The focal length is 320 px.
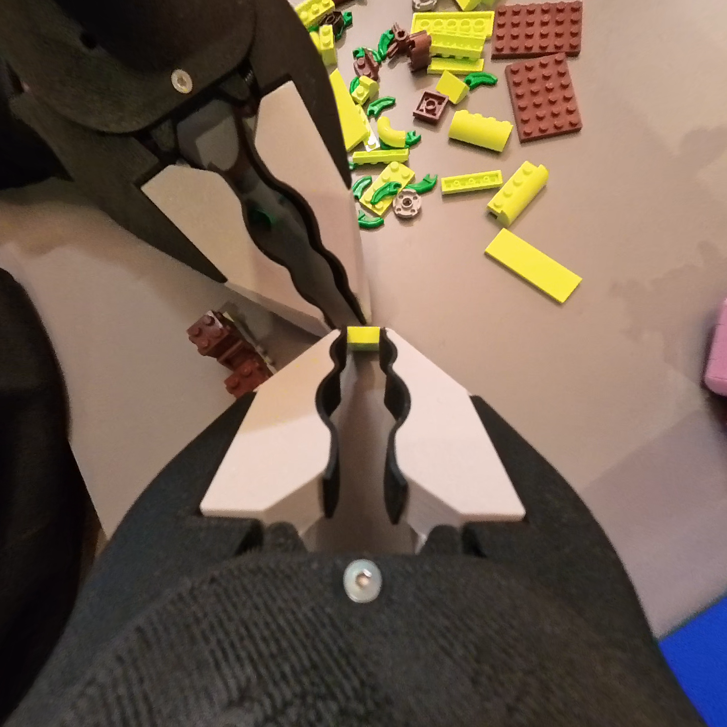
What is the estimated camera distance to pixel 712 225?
16.1 cm

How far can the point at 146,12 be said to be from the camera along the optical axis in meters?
0.091

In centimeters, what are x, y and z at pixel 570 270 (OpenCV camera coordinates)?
(10.9, -5.0, 16.8)

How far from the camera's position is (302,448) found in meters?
0.077

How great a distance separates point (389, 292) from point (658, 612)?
0.194 m

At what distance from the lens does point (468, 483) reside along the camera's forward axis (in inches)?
2.73

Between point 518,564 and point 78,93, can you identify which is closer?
point 518,564

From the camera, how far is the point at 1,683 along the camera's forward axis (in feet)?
0.586

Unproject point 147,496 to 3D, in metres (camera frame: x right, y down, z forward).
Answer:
(-0.044, 0.027, 0.067)

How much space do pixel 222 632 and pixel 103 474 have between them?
0.194 meters

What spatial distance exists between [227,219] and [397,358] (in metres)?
0.083

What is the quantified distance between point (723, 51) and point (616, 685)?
0.971ft

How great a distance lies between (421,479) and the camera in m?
0.070

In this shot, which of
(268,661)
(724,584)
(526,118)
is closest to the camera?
(268,661)

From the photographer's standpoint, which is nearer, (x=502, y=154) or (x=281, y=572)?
(x=281, y=572)

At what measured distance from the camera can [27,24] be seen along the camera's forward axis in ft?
0.276

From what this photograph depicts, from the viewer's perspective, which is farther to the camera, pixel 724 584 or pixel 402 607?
pixel 724 584

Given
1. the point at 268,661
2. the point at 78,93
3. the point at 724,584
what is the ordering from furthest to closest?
the point at 724,584, the point at 78,93, the point at 268,661

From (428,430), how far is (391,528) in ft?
0.344

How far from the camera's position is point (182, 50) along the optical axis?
97mm

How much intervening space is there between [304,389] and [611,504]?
158mm

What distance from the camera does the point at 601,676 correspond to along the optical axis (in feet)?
0.136

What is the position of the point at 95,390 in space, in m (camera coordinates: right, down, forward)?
(-0.161, 0.016, 0.194)
